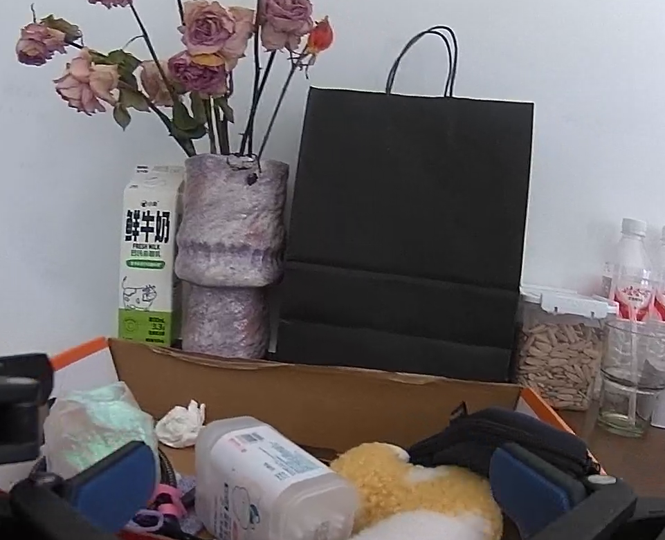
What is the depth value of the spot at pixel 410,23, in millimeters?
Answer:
625 millimeters
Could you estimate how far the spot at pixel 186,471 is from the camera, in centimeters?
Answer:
32.2 centimeters
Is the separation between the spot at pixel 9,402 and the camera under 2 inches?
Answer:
No
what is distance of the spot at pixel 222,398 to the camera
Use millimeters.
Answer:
375 millimeters
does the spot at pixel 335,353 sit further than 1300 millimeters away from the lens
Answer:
No
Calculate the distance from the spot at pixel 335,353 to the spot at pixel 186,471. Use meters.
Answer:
0.260 meters
